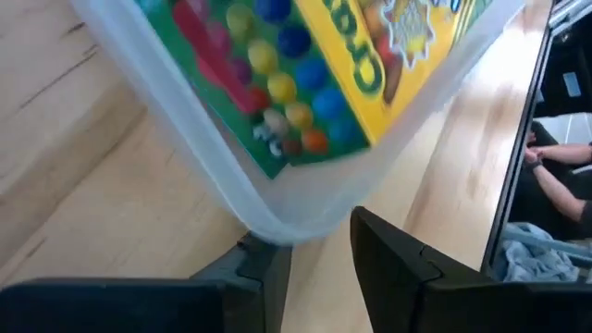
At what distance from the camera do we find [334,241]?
0.427 ft

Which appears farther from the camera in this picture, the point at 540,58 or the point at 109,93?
the point at 540,58

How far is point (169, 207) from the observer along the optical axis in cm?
9.2

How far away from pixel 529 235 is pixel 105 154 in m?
1.300

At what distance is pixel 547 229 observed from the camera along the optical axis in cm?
114.3

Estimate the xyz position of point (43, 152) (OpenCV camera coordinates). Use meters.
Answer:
(-0.064, -0.004, 0.075)

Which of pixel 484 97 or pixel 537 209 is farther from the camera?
pixel 537 209

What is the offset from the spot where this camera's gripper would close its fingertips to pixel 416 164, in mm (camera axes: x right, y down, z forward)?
(57, -22, 60)

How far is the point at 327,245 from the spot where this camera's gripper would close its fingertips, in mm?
23

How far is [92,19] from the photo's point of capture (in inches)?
3.15

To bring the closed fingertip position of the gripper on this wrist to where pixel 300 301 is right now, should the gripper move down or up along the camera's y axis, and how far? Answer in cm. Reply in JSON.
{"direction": "down", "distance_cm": 3.4}

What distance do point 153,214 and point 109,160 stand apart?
0.064ft

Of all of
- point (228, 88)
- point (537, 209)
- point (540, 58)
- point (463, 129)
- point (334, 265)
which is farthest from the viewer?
point (537, 209)

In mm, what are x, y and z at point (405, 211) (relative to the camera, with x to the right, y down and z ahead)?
(59, 23, 163)

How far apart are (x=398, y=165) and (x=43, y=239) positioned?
146mm

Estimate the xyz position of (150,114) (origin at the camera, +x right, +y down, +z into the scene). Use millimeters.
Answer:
(-44, -16, 88)

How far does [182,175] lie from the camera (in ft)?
0.310

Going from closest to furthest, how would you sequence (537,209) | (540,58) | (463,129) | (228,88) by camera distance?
(228,88) < (463,129) < (540,58) < (537,209)

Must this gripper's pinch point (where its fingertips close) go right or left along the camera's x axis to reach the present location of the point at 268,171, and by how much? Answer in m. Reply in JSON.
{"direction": "left", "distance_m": 0.019}

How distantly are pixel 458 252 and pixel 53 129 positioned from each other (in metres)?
0.218

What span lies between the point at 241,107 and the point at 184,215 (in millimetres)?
40

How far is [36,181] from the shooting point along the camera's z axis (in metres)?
0.074

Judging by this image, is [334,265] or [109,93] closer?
[109,93]

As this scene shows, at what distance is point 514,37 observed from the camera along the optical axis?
0.261 meters

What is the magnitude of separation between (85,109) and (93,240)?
3.5cm

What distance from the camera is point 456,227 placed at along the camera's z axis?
19.6cm

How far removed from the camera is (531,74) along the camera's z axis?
284 mm
